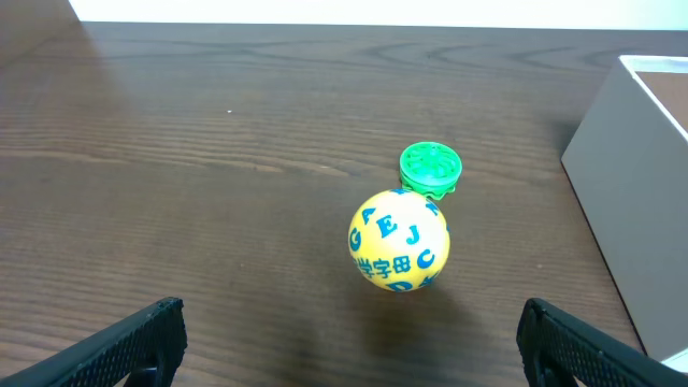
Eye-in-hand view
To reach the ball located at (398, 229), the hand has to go right.
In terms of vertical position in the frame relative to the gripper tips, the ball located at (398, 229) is further up.
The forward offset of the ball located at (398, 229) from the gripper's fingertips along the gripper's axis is 0.100 metres.
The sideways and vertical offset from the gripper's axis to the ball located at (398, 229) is 0.030 metres right and 0.034 metres down.
